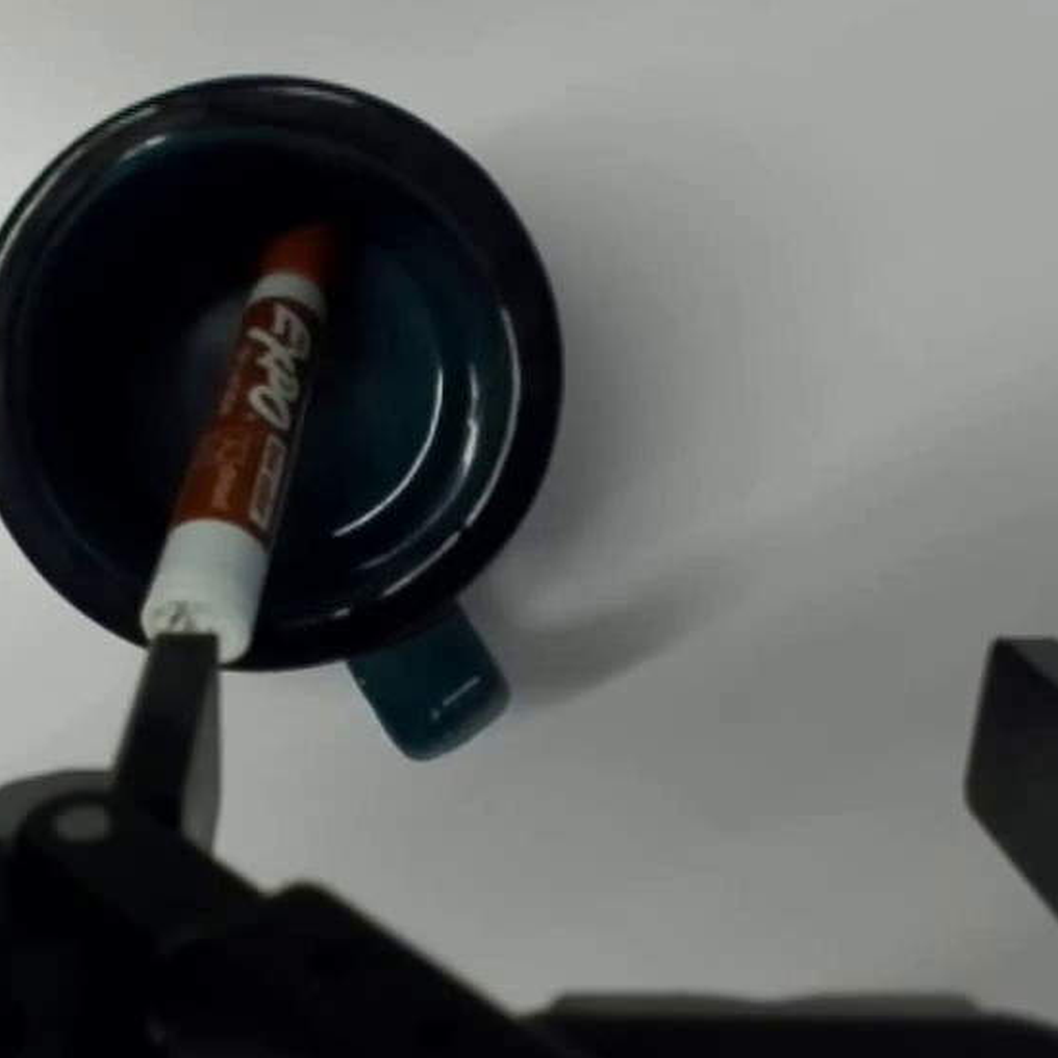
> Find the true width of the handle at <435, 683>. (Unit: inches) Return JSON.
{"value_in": 1.0}
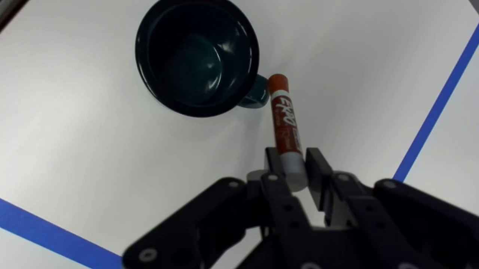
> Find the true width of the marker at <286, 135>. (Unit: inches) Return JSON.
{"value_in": 0.6}
